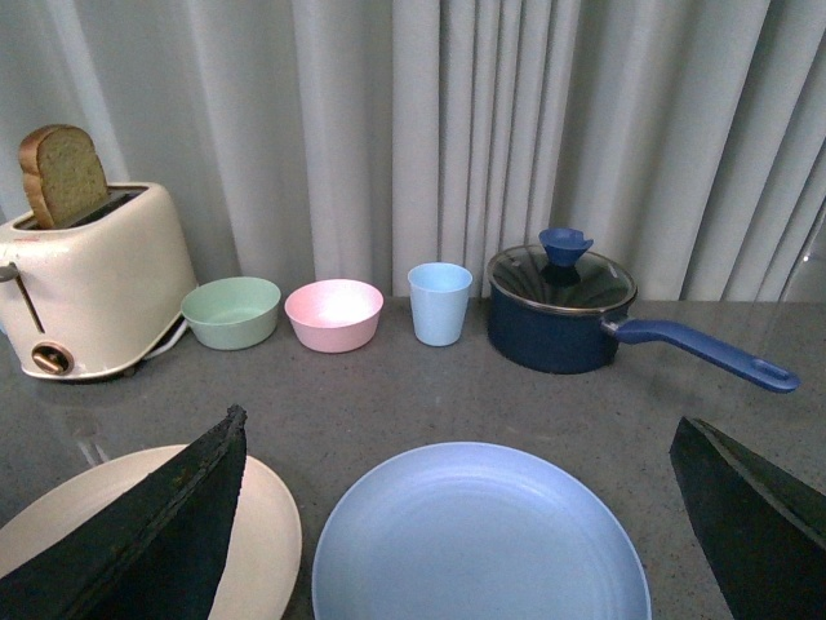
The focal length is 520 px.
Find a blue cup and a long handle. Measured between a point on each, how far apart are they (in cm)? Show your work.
Blue cup: at (448, 293), depth: about 57.7 cm
Long handle: at (758, 371), depth: about 42.5 cm
Offset in the image plane: about 25.9 cm
Depth offset = 57.7 - 42.5 = 15.2 cm
Total distance = sqrt(offset in the image plane^2 + depth offset^2) = sqrt(25.9^2 + 15.2^2) = 30.0 cm
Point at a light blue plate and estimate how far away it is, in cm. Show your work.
Location: (454, 530)
Edges: (323, 531), (624, 531)
Apparent size = 624 - 323 = 301 px
Actual size: about 21.3 cm
Depth = focal length * actual size / apparent size = 520 * 21.3 / 301 = 36.8 cm
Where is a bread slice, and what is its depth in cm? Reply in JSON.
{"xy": [65, 180], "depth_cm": 54.2}
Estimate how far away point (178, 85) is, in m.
0.612
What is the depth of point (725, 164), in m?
0.651
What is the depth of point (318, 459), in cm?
46.3
